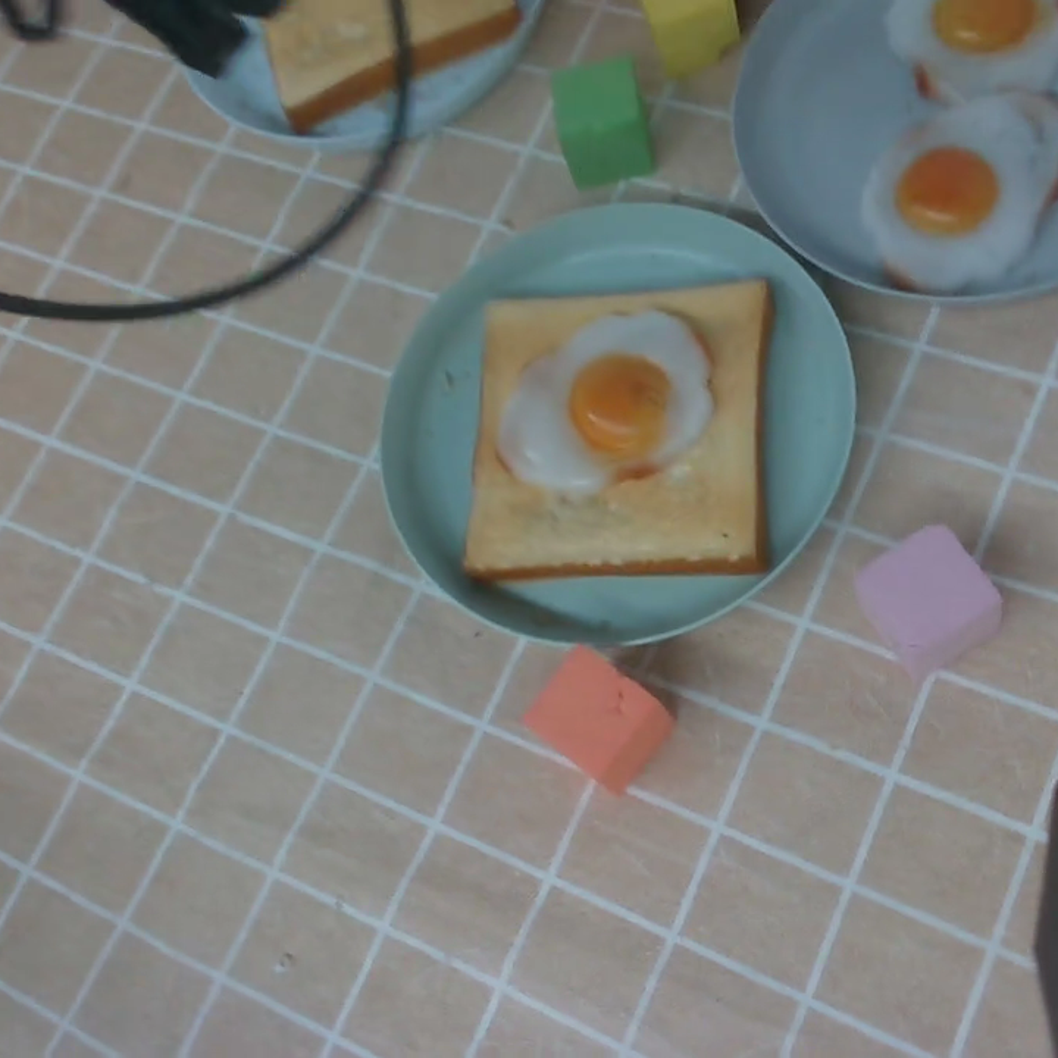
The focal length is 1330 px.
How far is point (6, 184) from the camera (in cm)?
65.7
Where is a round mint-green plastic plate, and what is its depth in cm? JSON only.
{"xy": [616, 247], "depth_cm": 55.0}
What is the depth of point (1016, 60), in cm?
53.9
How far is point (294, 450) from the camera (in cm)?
56.1
